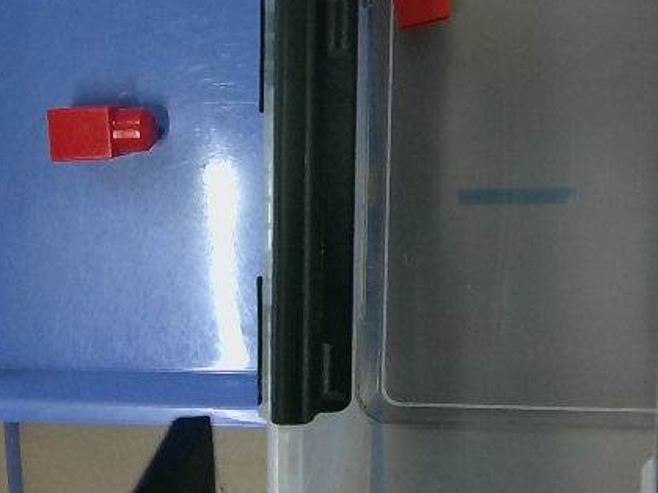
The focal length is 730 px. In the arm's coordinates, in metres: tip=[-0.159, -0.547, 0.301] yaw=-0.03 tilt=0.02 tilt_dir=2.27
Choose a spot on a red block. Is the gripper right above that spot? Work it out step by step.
Red block: pixel (102, 132)
Where the gripper would land: (411, 209)
Gap right in the picture ≈ -0.181 m
Gap up in the picture ≈ 0.053 m
Picture right, in the arm's axes = (cos(yaw), sin(yaw)) = (cos(-0.03), sin(-0.03)) = (1.000, -0.030)
Picture up, in the arm's axes = (-sin(yaw), cos(yaw)) = (0.030, 1.000)
Move = gap right × picture right + gap up × picture up = -0.181 × (1.000, -0.030) + 0.053 × (0.030, 1.000) = (-0.179, 0.058) m
Target = tip + move = (-0.159, -0.547) + (-0.179, 0.058) = (-0.338, -0.489) m
Length of the move = √((-0.179)² + 0.058²) = 0.188 m
Lined up (within 0.02 m)? 0.188 ≥ 0.02, so no
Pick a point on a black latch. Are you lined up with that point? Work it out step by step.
Black latch: pixel (314, 22)
Where the gripper would land: (411, 209)
Gap right in the picture ≈ -0.040 m
Gap up in the picture ≈ 0.101 m
Picture right, in the arm's axes = (cos(yaw), sin(yaw)) = (cos(-0.03), sin(-0.03)) = (1.000, -0.030)
Picture up, in the arm's axes = (-sin(yaw), cos(yaw)) = (0.030, 1.000)
Move = gap right × picture right + gap up × picture up = -0.040 × (1.000, -0.030) + 0.101 × (0.030, 1.000) = (-0.037, 0.102) m
Target = tip + move = (-0.159, -0.547) + (-0.037, 0.102) = (-0.196, -0.445) m
Length of the move = √((-0.037)² + 0.102²) = 0.109 m
Lined up (within 0.02 m)? 0.109 ≥ 0.02, so no
